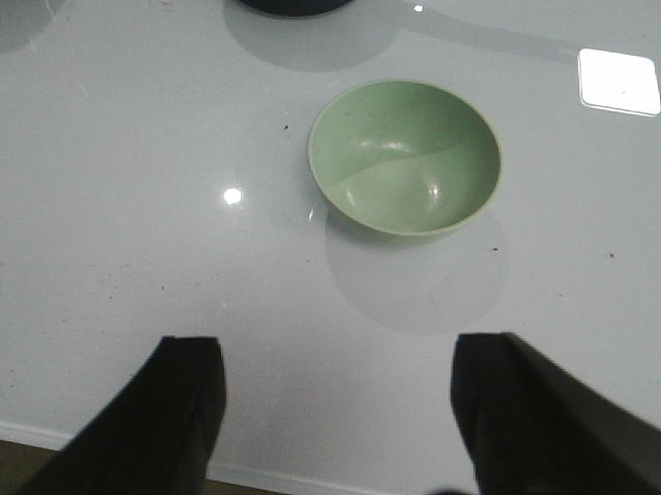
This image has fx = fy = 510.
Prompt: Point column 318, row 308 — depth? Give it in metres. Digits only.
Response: 0.357

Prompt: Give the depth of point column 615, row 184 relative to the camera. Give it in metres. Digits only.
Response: 0.419

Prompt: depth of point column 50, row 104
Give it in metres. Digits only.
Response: 0.434

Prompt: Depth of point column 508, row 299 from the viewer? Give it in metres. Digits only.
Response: 0.366

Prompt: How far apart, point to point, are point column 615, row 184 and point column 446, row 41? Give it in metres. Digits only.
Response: 0.202

